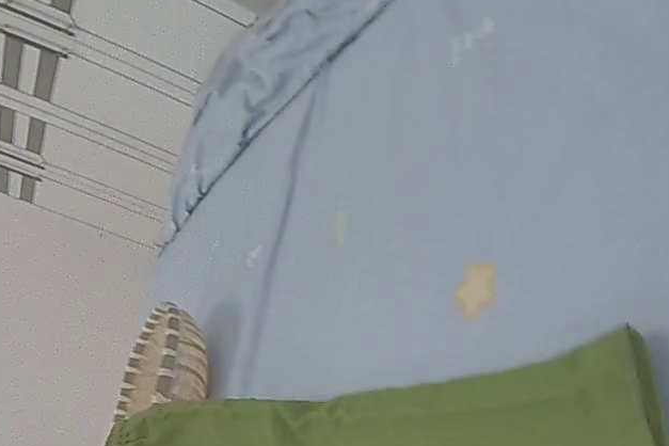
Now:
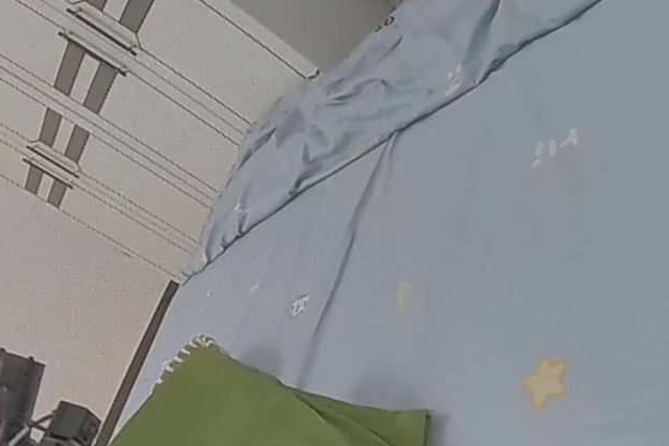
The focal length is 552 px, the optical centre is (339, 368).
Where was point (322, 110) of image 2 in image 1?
[257, 54]
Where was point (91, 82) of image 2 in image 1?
[36, 72]
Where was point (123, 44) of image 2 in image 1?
[59, 27]
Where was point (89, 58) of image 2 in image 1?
[29, 47]
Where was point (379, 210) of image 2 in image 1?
[316, 144]
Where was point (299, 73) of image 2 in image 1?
[239, 23]
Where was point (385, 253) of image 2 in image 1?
[324, 186]
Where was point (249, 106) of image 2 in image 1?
[196, 66]
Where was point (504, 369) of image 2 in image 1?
[436, 284]
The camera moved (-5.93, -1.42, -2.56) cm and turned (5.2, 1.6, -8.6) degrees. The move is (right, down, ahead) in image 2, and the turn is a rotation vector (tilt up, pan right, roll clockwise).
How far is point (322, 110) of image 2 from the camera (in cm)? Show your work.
Same point in image 1: (257, 54)
Lens distortion: too large to triangulate
Estimated depth ~ 94.0 cm
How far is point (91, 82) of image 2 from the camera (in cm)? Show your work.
Same point in image 1: (36, 72)
Lens distortion: too large to triangulate
Estimated depth ~ 158.8 cm
